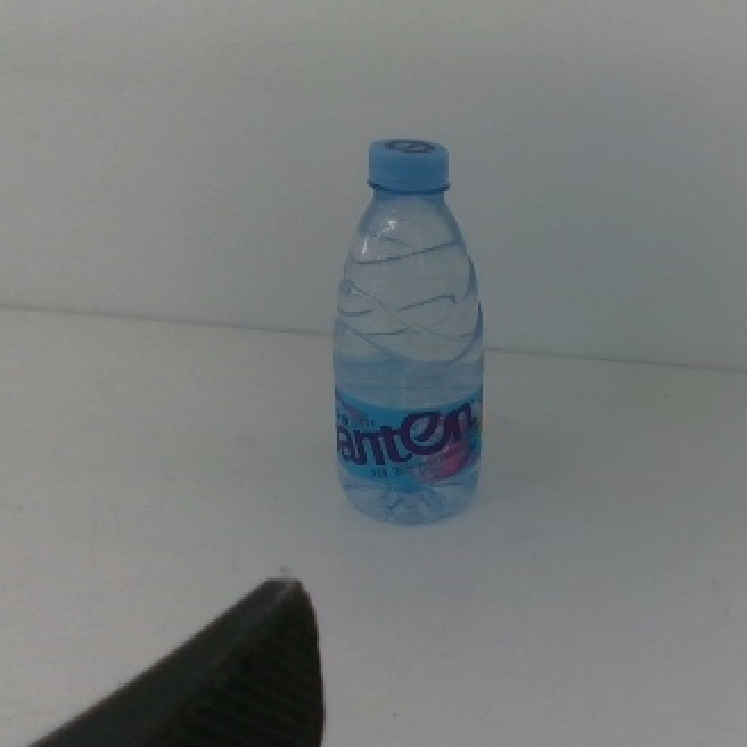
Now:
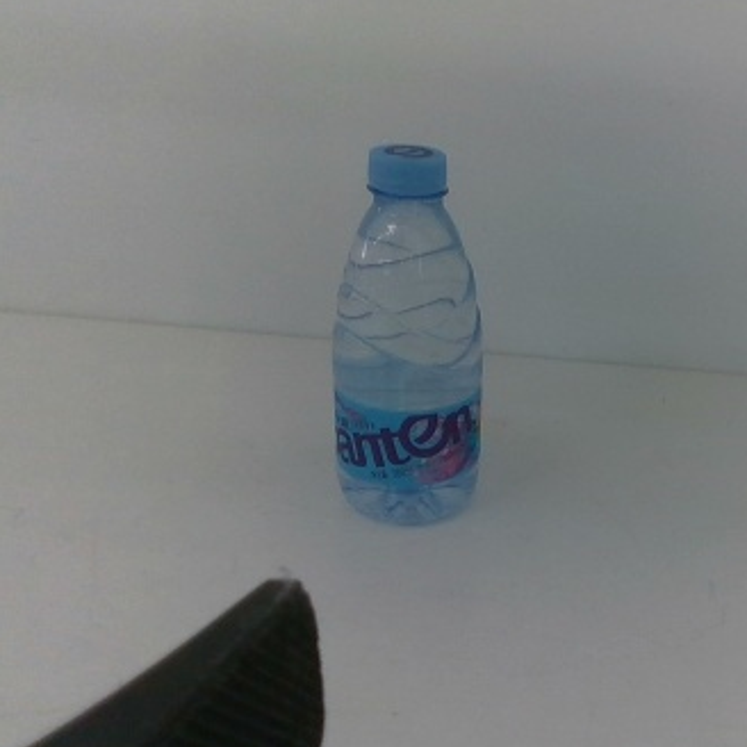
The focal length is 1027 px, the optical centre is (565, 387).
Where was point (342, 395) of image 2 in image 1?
[343, 392]
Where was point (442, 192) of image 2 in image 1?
[444, 187]
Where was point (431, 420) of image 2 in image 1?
[432, 417]
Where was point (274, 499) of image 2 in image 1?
[274, 497]
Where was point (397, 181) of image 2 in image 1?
[397, 176]
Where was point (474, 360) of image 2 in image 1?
[476, 358]
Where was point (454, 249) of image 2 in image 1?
[455, 245]
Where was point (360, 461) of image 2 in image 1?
[361, 459]
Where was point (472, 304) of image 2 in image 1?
[473, 300]
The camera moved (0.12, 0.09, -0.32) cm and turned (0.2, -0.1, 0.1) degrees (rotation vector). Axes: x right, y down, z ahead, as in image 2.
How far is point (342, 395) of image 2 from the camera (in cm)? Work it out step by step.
In image 1: (343, 392)
Lens distortion: small
With the camera's turn undone = (343, 392) rotated by (-0.2, 0.1, -0.1) degrees = (345, 396)
Parallax in x = 345 - 342 = 3 px, too small to triangulate
Estimated depth ≈ 44.6 cm
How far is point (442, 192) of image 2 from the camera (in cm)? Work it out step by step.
In image 1: (444, 187)
Lens distortion: small
With the camera's turn undone = (444, 187) rotated by (-0.2, 0.1, -0.1) degrees = (446, 191)
Parallax in x = 446 - 442 = 4 px, too small to triangulate
Estimated depth ≈ 42.3 cm
